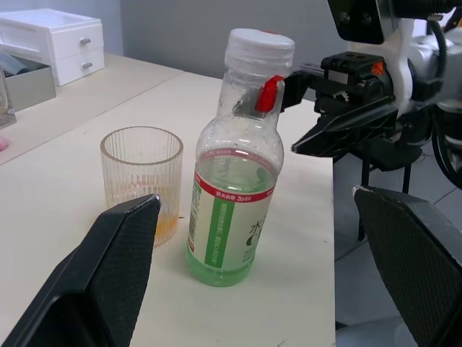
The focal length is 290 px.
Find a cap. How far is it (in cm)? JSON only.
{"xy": [255, 52], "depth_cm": 15.4}
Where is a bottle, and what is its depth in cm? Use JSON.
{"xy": [240, 150], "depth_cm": 18.3}
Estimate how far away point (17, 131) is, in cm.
40.0
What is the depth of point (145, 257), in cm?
8.4
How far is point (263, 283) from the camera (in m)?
0.26
